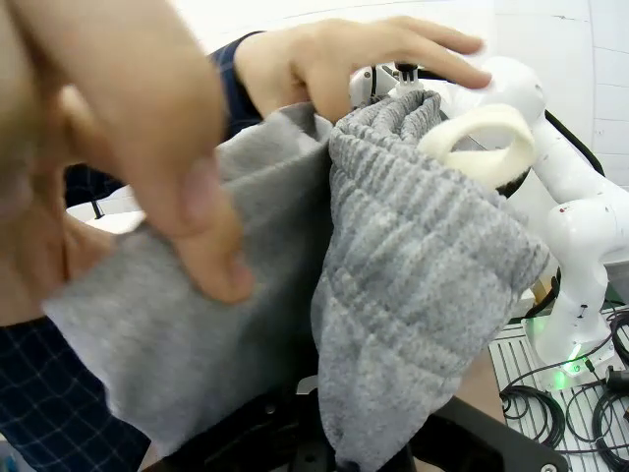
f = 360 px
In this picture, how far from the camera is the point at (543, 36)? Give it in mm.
The point at (543, 36) sits about 1195 mm away.
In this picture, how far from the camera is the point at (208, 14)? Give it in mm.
The point at (208, 14) sits about 1405 mm away.
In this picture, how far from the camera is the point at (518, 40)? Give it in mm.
The point at (518, 40) sits about 1243 mm away.
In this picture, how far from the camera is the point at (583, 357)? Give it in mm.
The point at (583, 357) sits about 594 mm away.
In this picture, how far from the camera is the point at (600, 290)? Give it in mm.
The point at (600, 290) sits about 516 mm away.
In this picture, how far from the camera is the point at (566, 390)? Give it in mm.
The point at (566, 390) sits about 590 mm away.
